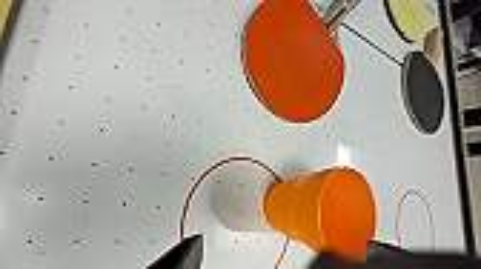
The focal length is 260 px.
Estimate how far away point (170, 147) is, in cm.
22.3
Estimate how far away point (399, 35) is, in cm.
49.4
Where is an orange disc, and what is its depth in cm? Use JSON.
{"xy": [293, 55], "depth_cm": 31.3}
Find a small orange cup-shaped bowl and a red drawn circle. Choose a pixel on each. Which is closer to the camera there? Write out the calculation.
Small orange cup-shaped bowl: pixel (319, 204), depth ~ 19.9 cm
Red drawn circle: pixel (230, 158), depth ~ 25.4 cm
Depths: 19.9 < 25.4
Answer: small orange cup-shaped bowl
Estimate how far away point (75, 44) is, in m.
0.193
